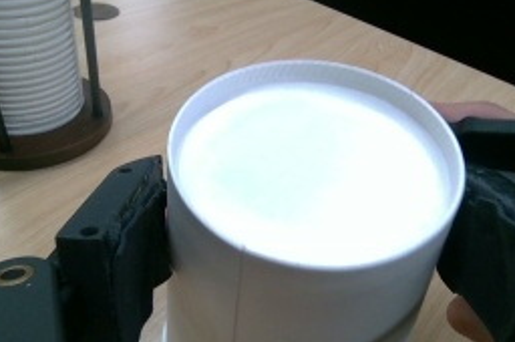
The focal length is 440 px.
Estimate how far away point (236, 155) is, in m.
0.087
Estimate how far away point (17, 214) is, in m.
0.248
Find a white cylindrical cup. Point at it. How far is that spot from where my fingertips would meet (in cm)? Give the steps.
Where the fingertips would meet: pixel (294, 189), depth ≈ 11.2 cm
White cylindrical cup: pixel (316, 157), depth ≈ 8.8 cm
Forward = object depth − fingertip depth = 8.8 − 11.2 = -2.4 cm
Right of the fingertips ≈ 0.2 cm
Down from the fingertips ≈ -0.7 cm
Straight-line distance = √(forward² + right² + down²) = √((-2.4)² + 0.2² + (-0.7)²) = 2.5 cm
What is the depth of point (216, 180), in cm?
8.3
